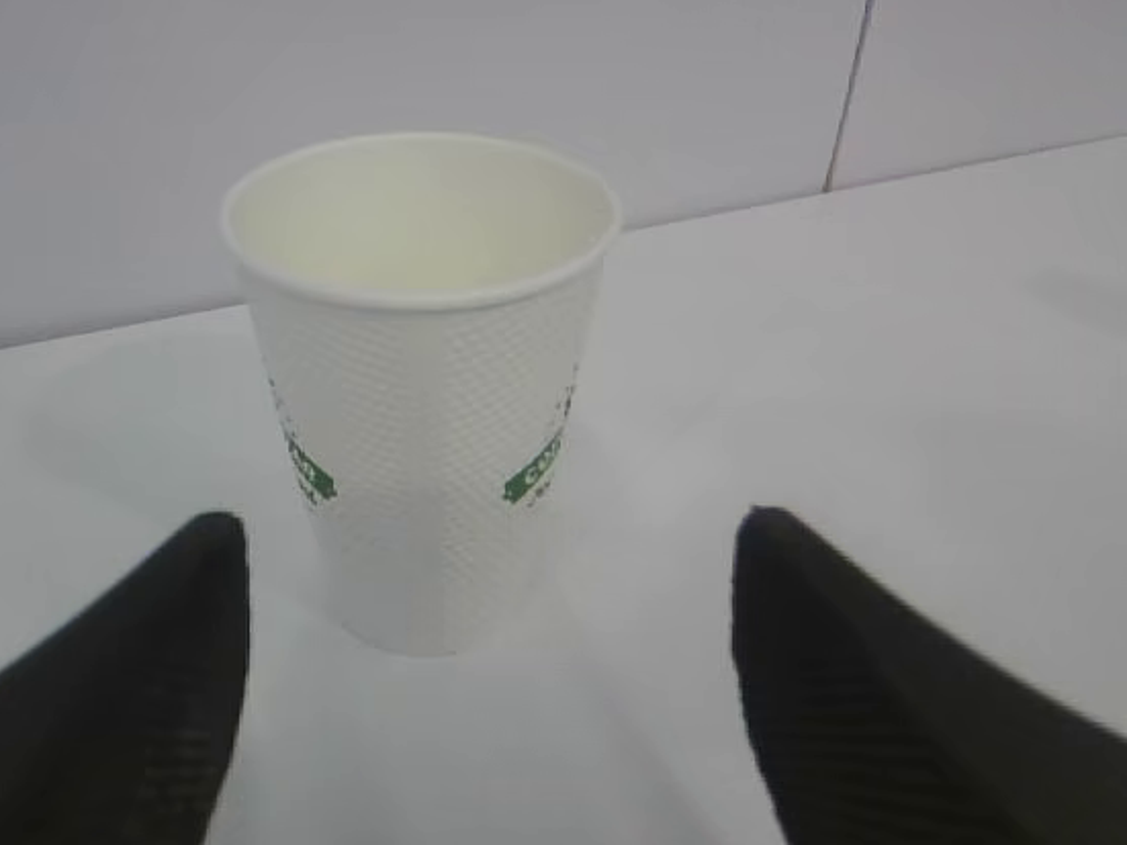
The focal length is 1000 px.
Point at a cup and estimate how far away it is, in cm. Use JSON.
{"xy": [426, 395], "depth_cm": 22.2}
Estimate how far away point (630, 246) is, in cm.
51.1
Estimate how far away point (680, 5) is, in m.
0.478
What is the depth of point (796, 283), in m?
0.489
